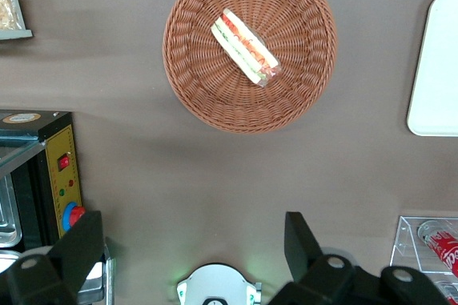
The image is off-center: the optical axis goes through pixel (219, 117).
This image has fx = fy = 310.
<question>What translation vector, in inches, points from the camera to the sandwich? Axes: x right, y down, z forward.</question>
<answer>1.6, -4.3, 19.1</answer>
